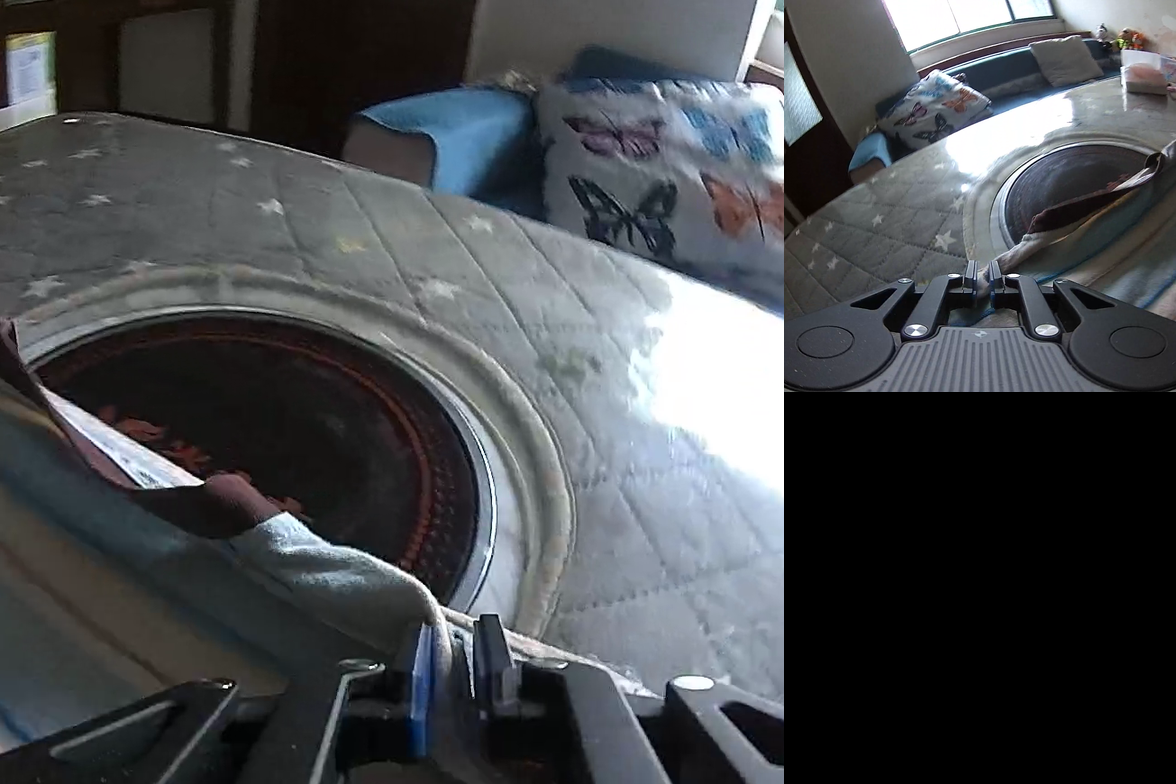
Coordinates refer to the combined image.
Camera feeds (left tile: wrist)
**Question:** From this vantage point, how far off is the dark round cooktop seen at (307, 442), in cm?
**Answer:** Somewhere near 27.0 centimetres.

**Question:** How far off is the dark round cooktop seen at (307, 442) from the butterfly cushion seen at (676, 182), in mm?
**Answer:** That's roughly 1226 millimetres.

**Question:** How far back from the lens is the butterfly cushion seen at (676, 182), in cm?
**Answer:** 123.6 centimetres, roughly.

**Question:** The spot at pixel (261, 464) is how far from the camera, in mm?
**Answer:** I'd say 257 millimetres.

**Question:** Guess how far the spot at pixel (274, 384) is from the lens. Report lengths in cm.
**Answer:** I'd estimate 29.9 centimetres.

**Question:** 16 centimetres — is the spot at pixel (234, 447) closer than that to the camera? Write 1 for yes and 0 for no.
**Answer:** 0

